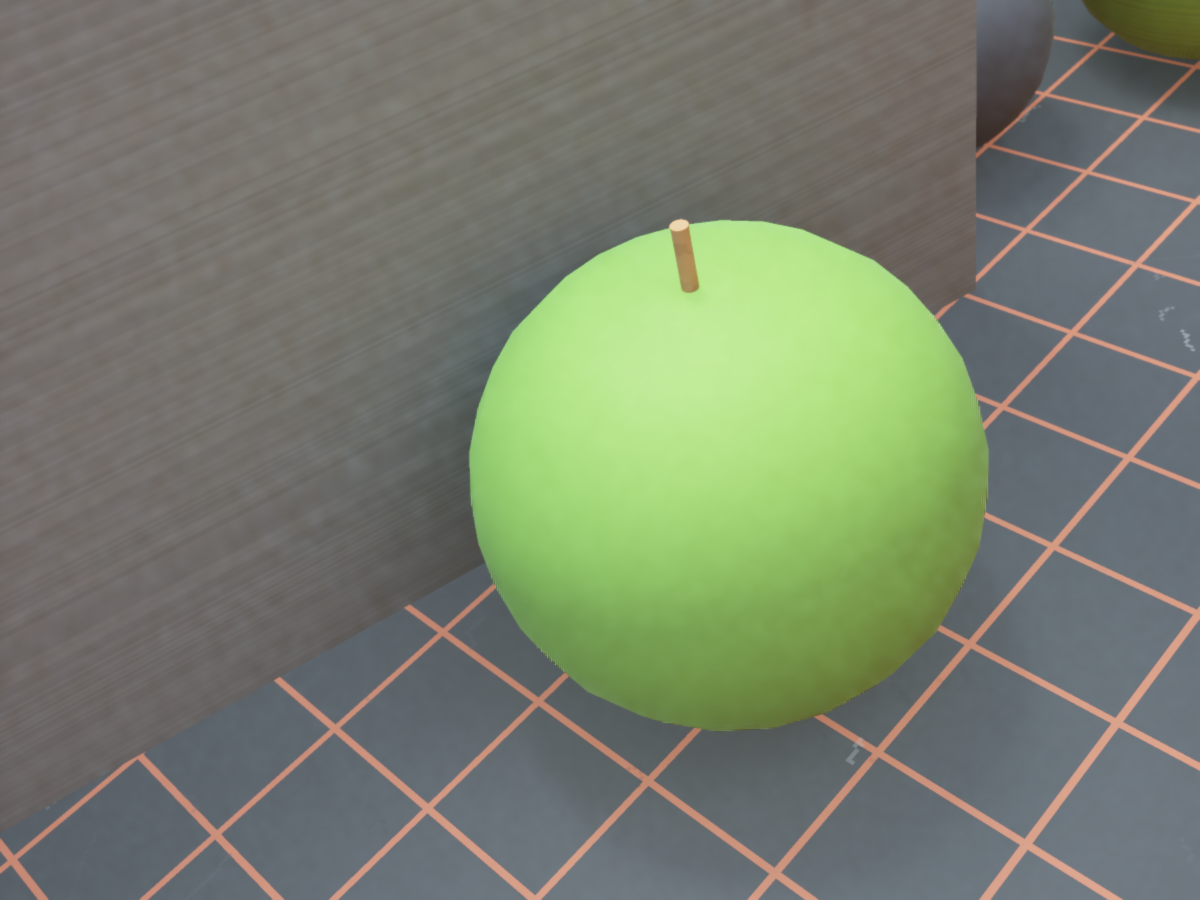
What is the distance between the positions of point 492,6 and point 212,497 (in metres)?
0.088

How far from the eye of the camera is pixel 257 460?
0.210 m

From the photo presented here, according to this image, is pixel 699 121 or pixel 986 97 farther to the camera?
pixel 986 97

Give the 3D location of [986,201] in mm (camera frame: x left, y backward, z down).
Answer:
(-88, -299, -56)

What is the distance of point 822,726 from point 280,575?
9.4 centimetres

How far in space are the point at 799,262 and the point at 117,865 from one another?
0.146 m

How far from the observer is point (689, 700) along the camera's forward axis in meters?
0.179

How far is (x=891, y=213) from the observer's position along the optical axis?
0.252 metres

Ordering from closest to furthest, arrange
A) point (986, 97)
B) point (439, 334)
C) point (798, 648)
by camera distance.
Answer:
point (798, 648)
point (439, 334)
point (986, 97)

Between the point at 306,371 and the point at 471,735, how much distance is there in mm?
67

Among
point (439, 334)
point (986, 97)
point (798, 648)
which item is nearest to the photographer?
point (798, 648)

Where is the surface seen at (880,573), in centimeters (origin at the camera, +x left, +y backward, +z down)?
(-3.6, -17.0, 1.6)

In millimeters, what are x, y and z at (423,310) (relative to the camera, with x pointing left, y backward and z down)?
(28, -211, -22)

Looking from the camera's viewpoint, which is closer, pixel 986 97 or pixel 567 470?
pixel 567 470

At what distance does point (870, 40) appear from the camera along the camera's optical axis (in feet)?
0.744

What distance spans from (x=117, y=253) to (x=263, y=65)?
0.033 m

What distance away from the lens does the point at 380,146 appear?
0.191 metres

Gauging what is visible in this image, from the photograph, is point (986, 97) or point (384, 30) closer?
point (384, 30)

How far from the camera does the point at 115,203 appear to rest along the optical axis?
0.176 meters

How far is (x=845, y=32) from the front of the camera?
8.78 inches

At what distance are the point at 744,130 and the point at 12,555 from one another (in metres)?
0.135

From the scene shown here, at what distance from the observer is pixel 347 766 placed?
0.221 meters

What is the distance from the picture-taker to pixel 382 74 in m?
0.185
